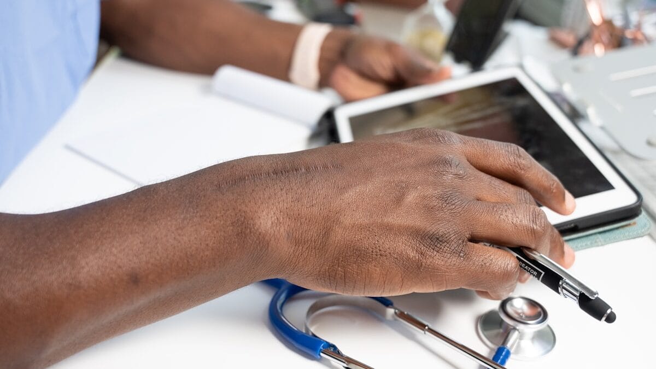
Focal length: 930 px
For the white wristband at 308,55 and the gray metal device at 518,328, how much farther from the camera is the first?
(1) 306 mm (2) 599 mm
1
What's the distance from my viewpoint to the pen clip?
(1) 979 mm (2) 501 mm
2
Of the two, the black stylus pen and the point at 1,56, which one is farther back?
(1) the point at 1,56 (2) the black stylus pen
1
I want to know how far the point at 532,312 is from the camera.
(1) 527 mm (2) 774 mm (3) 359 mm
1
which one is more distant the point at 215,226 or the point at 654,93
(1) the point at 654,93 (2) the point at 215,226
1
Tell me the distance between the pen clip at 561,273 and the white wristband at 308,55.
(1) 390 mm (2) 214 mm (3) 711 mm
1
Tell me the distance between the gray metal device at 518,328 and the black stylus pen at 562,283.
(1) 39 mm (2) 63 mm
1
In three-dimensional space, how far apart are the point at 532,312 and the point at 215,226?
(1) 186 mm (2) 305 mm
1
